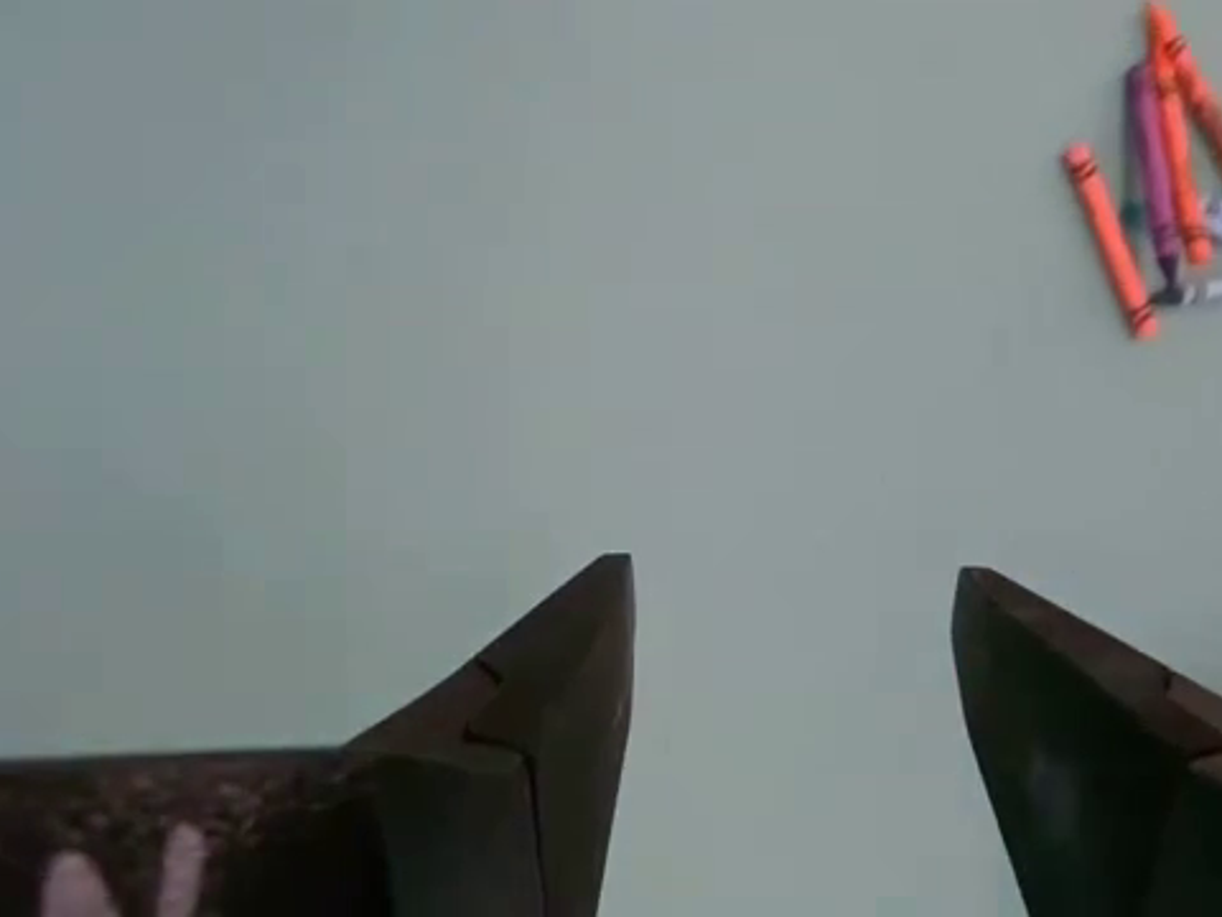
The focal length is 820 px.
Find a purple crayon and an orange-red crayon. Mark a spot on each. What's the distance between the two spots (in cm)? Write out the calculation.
Purple crayon: at (1139, 80), depth: about 33.2 cm
Orange-red crayon: at (1088, 182), depth: about 32.1 cm
Difference in the image plane: about 5.2 cm
Depth difference = 33.2 - 32.1 = 1.1 cm
Total distance = sqrt(difference in the image plane^2 + depth difference^2) = sqrt(5.2^2 + 1.1^2) = 5.3 cm
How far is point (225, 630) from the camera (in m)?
0.216
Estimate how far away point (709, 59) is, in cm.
27.0
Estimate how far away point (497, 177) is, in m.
0.246
